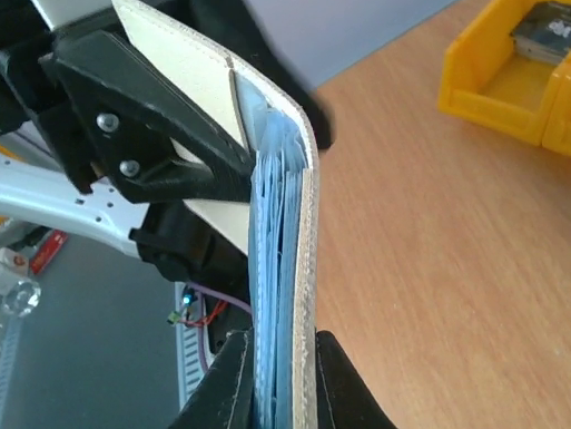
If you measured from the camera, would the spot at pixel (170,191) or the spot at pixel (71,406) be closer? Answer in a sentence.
Of the spot at pixel (71,406) and the spot at pixel (170,191), the one nearer the lens is the spot at pixel (170,191).
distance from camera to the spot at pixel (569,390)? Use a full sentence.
The distance between the camera and the spot at pixel (569,390) comes out to 0.331 m.
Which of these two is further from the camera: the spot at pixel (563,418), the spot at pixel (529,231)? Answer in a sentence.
Seen from the camera, of the spot at pixel (563,418) and the spot at pixel (529,231) the further one is the spot at pixel (529,231).
